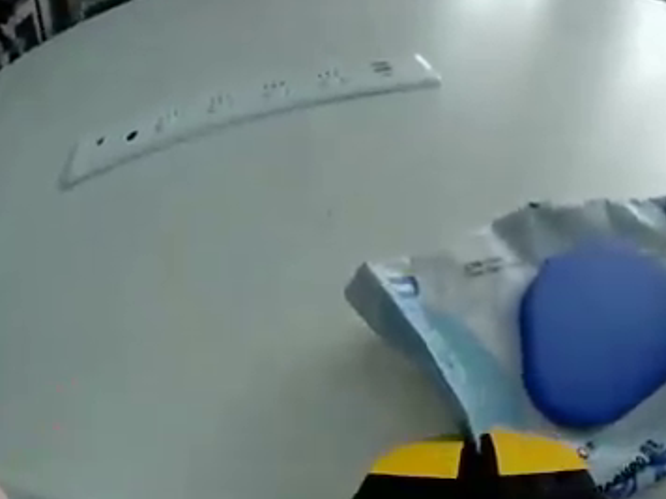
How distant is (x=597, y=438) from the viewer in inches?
4.26

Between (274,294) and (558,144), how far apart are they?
7.98 inches

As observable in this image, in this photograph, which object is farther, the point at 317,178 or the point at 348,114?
the point at 348,114

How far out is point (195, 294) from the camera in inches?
6.93

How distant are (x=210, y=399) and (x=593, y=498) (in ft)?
0.442

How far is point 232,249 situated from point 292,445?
9.5 cm

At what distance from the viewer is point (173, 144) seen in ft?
0.822

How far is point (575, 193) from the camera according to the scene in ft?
0.648

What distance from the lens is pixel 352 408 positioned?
13.8 centimetres

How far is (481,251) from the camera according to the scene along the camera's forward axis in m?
0.155

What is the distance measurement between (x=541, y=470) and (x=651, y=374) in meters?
0.093

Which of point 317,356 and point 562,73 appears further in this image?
point 562,73

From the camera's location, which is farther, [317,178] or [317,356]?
[317,178]

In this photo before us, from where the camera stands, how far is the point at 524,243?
159 millimetres

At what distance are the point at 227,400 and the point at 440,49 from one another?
1.070 ft

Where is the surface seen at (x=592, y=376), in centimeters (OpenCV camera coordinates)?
(9.3, 4.8, 11.8)

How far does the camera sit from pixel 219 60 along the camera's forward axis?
330 millimetres

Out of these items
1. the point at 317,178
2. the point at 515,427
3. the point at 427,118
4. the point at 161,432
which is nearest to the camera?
the point at 515,427

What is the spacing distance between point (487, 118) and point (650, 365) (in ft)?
0.629

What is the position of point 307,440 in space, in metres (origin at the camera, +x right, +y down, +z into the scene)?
(-0.013, 0.067, 0.132)

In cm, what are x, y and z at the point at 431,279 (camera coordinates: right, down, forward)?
(3.6, 1.1, 14.2)

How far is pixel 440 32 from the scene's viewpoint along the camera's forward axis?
1.145ft

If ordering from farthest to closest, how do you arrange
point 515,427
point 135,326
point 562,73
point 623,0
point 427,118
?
point 623,0
point 562,73
point 427,118
point 135,326
point 515,427
